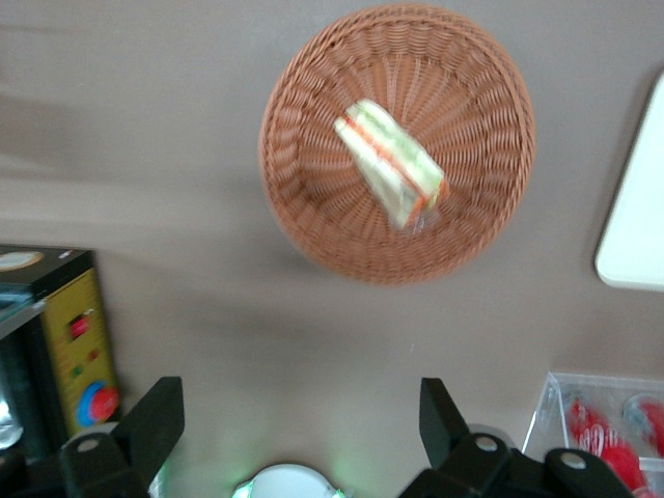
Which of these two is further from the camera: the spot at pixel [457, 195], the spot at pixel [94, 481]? the spot at pixel [457, 195]
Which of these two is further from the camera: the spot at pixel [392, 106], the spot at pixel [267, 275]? the spot at pixel [267, 275]
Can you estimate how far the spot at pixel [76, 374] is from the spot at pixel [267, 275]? 27.3 centimetres
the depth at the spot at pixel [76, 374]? 51.3 centimetres
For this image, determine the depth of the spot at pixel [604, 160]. 47.3 centimetres
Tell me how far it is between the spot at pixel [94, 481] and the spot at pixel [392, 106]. 44.4 centimetres
